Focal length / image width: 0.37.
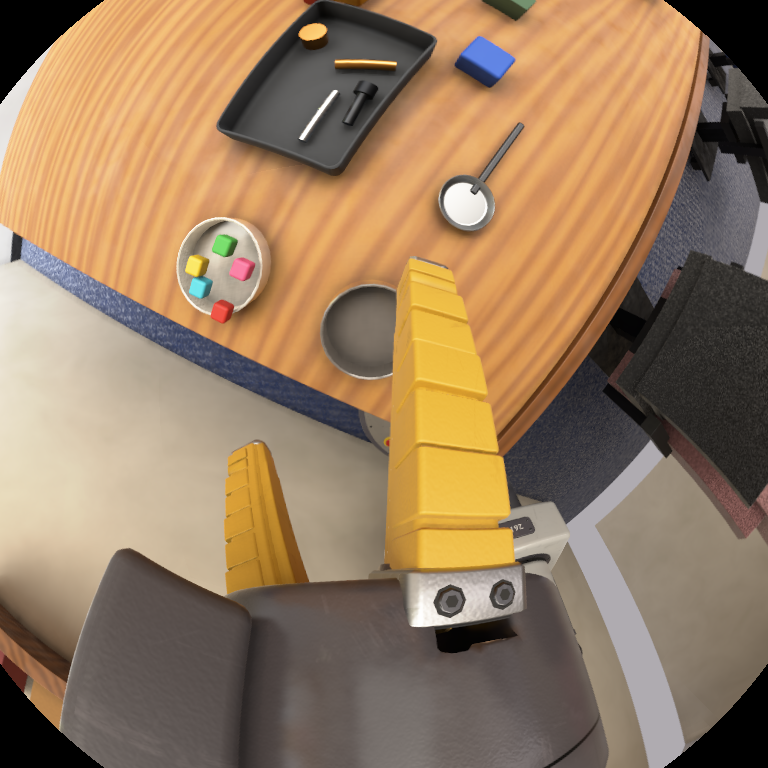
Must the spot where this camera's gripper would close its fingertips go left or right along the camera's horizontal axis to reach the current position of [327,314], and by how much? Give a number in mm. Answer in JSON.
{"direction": "left", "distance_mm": 51}

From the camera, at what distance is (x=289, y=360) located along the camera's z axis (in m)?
0.30

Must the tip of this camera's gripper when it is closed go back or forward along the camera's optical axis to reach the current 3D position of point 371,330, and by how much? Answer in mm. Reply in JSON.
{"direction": "forward", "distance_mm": 148}

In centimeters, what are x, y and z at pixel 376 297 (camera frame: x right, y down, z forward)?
(-0.7, -8.4, 27.1)

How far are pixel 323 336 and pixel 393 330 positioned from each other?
72mm

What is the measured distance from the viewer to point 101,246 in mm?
201

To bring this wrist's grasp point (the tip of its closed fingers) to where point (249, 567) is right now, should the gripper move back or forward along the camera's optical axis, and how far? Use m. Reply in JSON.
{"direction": "back", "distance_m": 0.068}

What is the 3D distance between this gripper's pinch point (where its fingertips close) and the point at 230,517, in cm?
8.0

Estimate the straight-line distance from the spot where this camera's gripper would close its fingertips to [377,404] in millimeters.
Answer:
196

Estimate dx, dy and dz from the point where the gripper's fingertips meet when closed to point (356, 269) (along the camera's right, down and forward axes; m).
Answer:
(-0.022, -0.128, 0.119)

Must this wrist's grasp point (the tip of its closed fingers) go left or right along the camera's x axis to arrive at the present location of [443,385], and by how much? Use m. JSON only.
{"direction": "right", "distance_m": 0.017}

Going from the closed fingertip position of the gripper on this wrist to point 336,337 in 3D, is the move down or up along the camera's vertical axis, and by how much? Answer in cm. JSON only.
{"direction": "up", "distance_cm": 6.6}

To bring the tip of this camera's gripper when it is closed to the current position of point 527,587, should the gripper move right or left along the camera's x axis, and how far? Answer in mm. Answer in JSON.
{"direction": "right", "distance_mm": 28}

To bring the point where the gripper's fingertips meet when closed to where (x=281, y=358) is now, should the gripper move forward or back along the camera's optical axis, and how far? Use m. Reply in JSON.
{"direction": "forward", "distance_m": 0.159}

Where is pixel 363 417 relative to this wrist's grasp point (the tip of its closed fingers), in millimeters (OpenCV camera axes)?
(-64, 94, 813)

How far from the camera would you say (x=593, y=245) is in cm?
24.8

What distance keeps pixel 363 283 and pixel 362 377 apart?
9.2 cm

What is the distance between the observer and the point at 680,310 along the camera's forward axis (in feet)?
1.58

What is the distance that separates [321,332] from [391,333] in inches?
2.88

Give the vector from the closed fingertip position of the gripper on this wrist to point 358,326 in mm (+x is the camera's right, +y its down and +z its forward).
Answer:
(-21, -76, 145)
